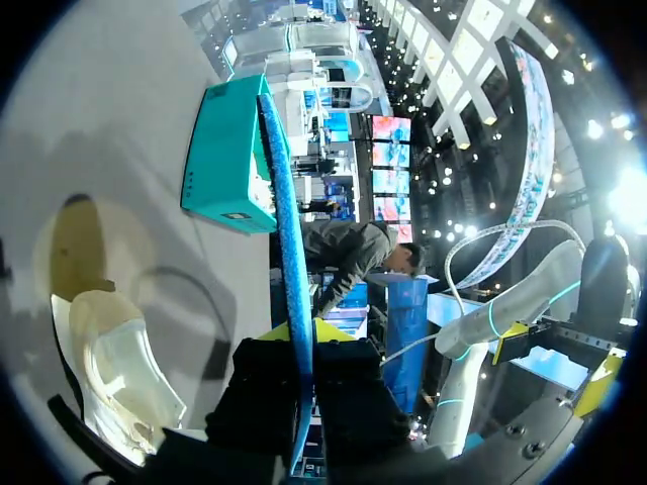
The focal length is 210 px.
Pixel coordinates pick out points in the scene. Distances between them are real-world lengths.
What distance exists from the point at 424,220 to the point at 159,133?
7214mm

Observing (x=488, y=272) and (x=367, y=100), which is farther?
(x=367, y=100)

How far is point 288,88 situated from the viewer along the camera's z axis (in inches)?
174.13

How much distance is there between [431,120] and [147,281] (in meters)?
7.525

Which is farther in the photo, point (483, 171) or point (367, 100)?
point (367, 100)

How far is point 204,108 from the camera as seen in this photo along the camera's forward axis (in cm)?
34.3

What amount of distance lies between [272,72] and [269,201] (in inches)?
218.07

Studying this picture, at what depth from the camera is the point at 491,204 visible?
11.853 feet

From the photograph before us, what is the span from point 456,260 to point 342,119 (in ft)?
17.891

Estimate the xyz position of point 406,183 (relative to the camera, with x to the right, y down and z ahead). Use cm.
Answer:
(295.9, -193.2, 644.1)

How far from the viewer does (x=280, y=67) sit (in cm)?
401.9

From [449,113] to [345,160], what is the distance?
3.602m

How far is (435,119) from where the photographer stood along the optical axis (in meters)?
5.131

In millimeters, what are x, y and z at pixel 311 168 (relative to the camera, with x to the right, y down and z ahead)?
(-154, -2180, 6077)

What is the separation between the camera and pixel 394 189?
6504mm

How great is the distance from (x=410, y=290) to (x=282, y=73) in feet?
18.179

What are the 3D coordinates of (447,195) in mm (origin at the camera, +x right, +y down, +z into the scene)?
(3750, -1338, 5245)

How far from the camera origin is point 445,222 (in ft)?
17.666

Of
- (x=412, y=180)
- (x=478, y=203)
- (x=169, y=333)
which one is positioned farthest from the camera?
(x=412, y=180)

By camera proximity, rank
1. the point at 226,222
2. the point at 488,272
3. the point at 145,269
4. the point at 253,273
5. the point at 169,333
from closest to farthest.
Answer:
the point at 145,269
the point at 169,333
the point at 226,222
the point at 253,273
the point at 488,272

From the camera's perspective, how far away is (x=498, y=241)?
311.6 cm

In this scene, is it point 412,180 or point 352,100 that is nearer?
point 352,100

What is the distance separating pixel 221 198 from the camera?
1.057 feet
